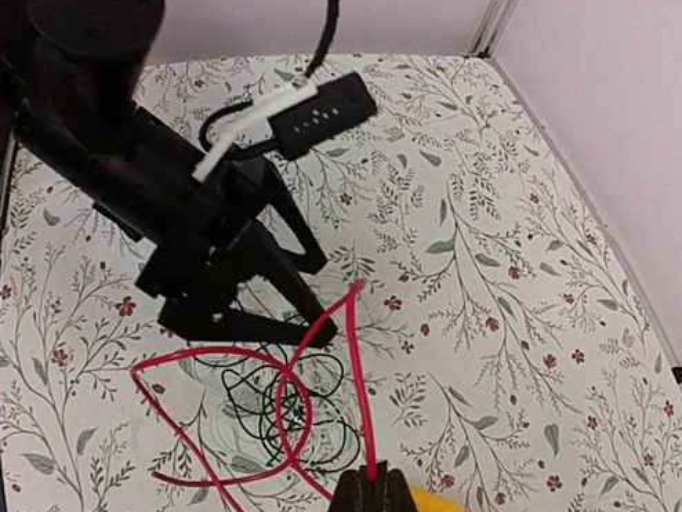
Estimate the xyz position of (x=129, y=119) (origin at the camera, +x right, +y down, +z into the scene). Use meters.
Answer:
(-0.103, -0.065, 0.206)

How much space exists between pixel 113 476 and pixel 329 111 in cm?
31.6

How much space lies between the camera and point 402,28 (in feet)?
2.312

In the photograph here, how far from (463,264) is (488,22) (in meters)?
0.490

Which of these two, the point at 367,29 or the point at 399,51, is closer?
the point at 367,29

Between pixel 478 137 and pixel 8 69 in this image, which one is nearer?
pixel 8 69

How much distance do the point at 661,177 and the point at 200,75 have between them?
60.8 cm

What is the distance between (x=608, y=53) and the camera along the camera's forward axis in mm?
524

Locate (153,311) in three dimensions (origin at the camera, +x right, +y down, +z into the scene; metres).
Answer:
(-0.167, 0.049, 0.396)

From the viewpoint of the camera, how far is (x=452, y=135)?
1.940 ft

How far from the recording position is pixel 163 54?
0.623 meters

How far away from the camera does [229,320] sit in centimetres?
22.3

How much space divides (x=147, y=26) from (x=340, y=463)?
335 millimetres

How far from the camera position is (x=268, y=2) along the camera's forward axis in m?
0.601

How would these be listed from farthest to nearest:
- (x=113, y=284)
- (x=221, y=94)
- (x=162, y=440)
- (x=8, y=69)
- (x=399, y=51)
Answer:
(x=399, y=51) > (x=221, y=94) > (x=113, y=284) > (x=162, y=440) > (x=8, y=69)

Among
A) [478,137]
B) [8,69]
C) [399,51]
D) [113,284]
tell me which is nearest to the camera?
[8,69]

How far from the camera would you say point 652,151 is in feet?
1.620

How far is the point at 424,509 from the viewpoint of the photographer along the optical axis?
30.2 cm

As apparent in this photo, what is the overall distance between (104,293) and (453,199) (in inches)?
15.23

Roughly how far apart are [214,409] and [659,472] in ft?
1.511

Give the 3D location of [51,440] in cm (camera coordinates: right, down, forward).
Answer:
(-23.9, 15.2, 31.8)

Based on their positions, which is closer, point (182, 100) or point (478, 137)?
point (182, 100)

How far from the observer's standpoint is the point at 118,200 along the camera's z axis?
218 mm
